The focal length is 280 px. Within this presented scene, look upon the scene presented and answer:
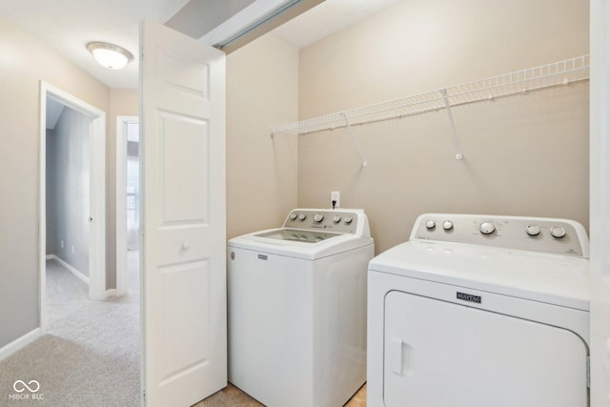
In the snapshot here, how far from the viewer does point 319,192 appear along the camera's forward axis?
232cm

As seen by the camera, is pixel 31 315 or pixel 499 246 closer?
pixel 499 246

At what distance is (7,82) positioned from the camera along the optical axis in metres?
2.03

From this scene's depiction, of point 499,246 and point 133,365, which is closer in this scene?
point 499,246

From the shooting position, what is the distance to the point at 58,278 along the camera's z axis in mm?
3875

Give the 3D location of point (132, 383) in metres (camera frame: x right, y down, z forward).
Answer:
(-1.08, 1.12, 1.78)

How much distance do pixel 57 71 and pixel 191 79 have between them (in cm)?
182

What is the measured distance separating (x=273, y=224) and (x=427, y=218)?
1.13 m

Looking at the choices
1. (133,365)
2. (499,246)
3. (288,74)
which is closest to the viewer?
(499,246)

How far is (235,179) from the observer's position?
6.46 ft

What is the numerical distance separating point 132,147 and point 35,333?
4627mm

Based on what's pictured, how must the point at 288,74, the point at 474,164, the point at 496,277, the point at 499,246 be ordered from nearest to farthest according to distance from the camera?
the point at 496,277 → the point at 499,246 → the point at 474,164 → the point at 288,74

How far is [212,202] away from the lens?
165 centimetres

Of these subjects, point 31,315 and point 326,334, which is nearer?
point 326,334

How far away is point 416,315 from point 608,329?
0.57 metres

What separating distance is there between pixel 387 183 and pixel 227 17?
137cm

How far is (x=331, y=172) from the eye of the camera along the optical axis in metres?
2.26

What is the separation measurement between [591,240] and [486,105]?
1.22 metres

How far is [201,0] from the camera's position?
1.63 m

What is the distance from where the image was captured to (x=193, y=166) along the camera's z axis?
62.0 inches

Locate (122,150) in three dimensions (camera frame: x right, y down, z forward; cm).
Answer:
(-207, -60, 323)

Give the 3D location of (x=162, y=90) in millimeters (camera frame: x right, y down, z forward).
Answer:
(-720, -573, 1439)

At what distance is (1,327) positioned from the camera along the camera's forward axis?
2.01 meters
